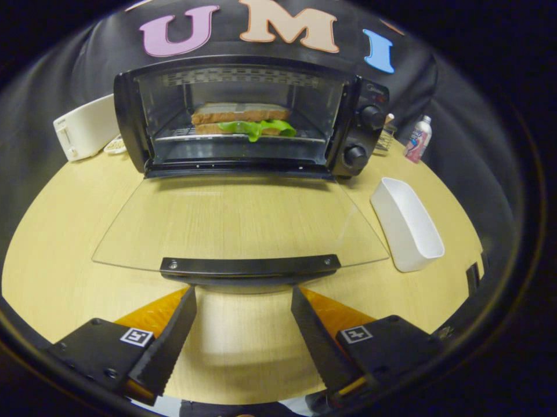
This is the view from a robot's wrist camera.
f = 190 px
[request] depth of the toaster oven at 248,119
In m, please. Digits only.
[reply] 0.196
[request] From the camera's viewpoint, is the surface at 380,150 closer in than the surface at 134,143?
[reply] Nope
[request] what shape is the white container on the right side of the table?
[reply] a long rectangle with rounded corners
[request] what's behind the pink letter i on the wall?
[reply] the i is blue, not pink, and there's dark fabric behind it
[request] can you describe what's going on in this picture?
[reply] a black toaster oven sits open on a light wooden table with a sandwich on its rack, and the two jaws of a gripper reach in from the bottom near the door handle. big colorful letters spelling umi hang on dark fabric behind it. there's also a white container and a bottle off to the right, and a white object on the left.
[request] Quick one: depth of the surface at 213,210 (m)? Digits only.
[reply] 0.216
